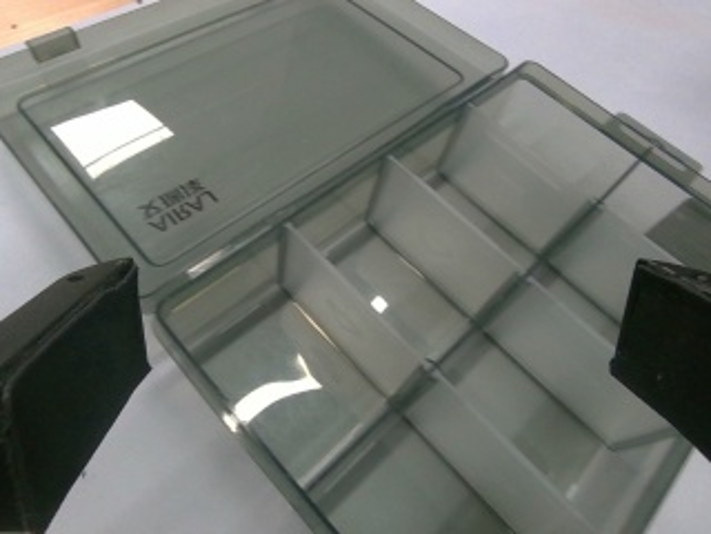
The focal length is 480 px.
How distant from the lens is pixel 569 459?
0.174 m

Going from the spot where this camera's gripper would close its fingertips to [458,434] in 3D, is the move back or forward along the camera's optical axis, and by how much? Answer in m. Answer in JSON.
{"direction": "forward", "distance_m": 0.034}

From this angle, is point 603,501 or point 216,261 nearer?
point 216,261

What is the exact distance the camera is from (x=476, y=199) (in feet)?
0.730

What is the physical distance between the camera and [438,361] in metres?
0.182

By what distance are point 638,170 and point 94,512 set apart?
0.241 meters

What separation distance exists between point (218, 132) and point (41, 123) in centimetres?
7.8

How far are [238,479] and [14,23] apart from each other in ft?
0.934

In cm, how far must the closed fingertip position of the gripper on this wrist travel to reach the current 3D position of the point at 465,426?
5.9

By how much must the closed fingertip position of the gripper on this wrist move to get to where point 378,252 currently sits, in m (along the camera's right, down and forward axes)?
(0.006, -0.008, 0.090)

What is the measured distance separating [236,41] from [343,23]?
6.5cm

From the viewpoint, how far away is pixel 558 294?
0.208 m

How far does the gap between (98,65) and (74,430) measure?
0.731 ft

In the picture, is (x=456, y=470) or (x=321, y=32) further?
(x=321, y=32)

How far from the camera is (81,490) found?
0.466 feet

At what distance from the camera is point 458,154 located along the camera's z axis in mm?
216

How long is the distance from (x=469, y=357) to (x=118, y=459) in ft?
0.417

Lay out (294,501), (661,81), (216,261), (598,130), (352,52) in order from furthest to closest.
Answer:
(661,81)
(352,52)
(598,130)
(216,261)
(294,501)

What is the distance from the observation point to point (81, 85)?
0.728 feet

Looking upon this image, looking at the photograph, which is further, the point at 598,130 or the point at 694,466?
the point at 598,130

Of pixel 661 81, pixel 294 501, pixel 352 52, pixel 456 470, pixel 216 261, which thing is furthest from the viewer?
pixel 661 81

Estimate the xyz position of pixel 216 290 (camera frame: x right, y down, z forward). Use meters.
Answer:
(-0.053, 0.009, 0.181)

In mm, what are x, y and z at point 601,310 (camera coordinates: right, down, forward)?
(102, 18, 207)

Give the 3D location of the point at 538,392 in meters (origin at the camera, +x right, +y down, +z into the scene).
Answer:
(0.068, 0.047, 0.184)

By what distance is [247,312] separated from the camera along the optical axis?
179 millimetres

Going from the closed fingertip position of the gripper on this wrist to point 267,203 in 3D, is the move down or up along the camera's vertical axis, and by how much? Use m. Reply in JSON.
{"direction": "up", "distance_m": 0.029}

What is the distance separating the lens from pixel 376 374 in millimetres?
167
